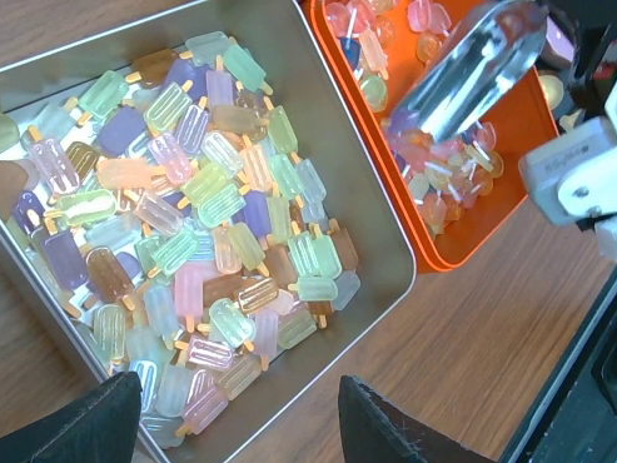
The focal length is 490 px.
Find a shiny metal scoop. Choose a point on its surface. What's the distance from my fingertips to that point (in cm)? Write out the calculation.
Where the fingertips would meet: at (238, 385), depth ≈ 14.8 cm
Shiny metal scoop: at (496, 44), depth ≈ 30.9 cm
Forward = object depth − fingertip depth = 30.9 − 14.8 = 16.1 cm
Right of the fingertips ≈ 15.6 cm
Down from the fingertips ≈ -19.1 cm
Distance = √(forward² + right² + down²) = √(16.1² + 15.6² + (-19.1)²) = 29.5 cm
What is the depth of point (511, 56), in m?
0.31
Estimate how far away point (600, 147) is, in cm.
21.8
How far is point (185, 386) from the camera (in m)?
0.26
